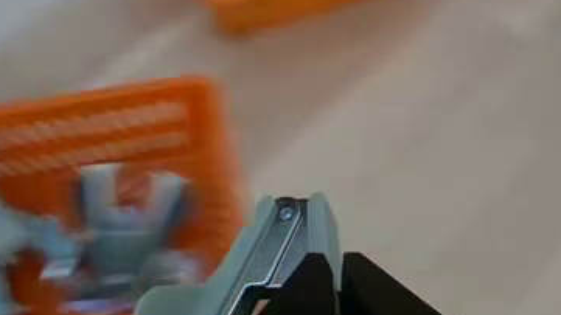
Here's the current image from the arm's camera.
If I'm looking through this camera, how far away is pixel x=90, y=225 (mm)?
Roughly 205 millimetres.
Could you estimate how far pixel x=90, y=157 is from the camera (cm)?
Close to 22.1 centimetres.
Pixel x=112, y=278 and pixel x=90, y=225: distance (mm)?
About 23 millimetres.
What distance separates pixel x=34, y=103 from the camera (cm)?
About 19.7 centimetres from the camera.
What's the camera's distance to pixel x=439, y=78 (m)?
The depth is 0.292 metres.
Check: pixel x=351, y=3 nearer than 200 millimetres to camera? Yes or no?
no
